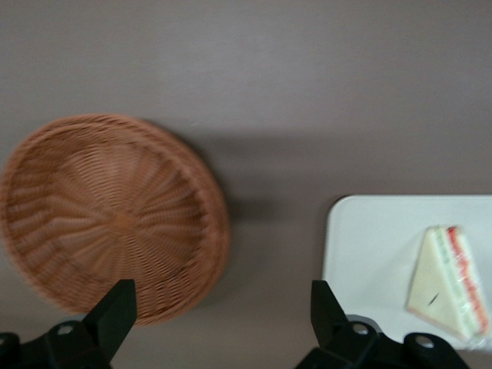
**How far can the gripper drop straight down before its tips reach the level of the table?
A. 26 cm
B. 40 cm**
A. 26 cm

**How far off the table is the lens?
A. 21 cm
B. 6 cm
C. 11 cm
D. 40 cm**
D. 40 cm

